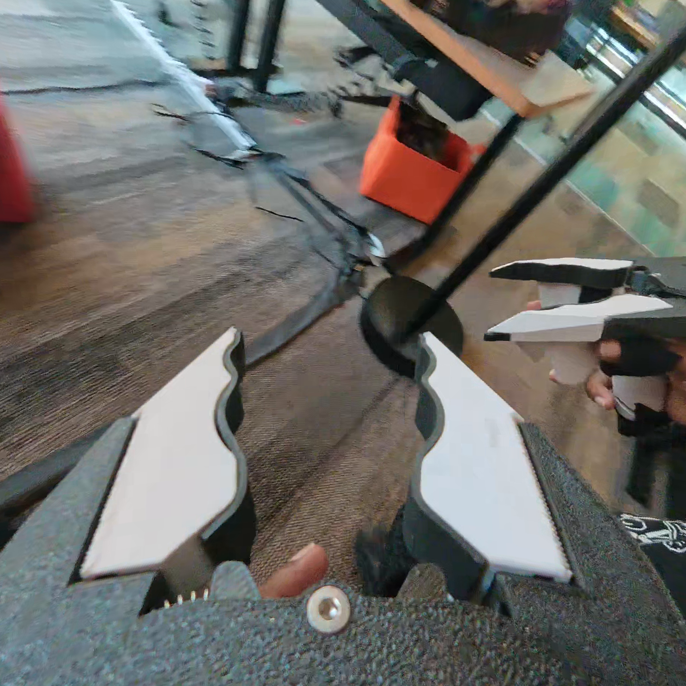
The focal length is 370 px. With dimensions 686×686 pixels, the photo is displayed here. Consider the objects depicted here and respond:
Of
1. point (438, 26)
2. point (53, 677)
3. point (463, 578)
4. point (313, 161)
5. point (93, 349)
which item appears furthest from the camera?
point (313, 161)

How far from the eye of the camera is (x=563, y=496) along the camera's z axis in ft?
0.24

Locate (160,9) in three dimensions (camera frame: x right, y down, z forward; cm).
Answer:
(-80.4, -144.5, 175.1)

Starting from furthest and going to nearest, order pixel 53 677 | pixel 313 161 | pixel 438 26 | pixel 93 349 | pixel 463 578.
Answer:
pixel 313 161, pixel 438 26, pixel 93 349, pixel 463 578, pixel 53 677

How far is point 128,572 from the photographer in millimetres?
56

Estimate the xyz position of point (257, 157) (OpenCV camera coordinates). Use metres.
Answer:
(-0.342, -0.718, 1.531)

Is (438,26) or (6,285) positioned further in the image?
(438,26)

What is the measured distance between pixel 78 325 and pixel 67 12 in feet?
4.87

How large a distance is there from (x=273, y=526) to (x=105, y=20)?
6.811 feet

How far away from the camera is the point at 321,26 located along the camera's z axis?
101.51 inches

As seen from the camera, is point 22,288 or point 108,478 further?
point 22,288

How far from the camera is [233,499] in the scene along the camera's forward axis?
0.07 meters

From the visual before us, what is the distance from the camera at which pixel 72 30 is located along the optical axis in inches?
59.15

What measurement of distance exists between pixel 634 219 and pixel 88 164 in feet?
11.73

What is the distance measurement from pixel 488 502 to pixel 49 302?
1.10m

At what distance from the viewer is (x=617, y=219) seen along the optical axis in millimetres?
2878

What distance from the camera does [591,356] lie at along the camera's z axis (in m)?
0.25

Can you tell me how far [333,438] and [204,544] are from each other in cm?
94.4

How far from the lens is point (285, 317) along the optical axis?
44.99 inches

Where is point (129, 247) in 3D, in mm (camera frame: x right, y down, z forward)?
(-601, -259, 1057)

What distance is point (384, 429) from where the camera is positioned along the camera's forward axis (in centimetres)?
105.8

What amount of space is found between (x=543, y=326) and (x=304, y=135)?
181.1 cm

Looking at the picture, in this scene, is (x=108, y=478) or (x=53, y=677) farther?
(x=108, y=478)
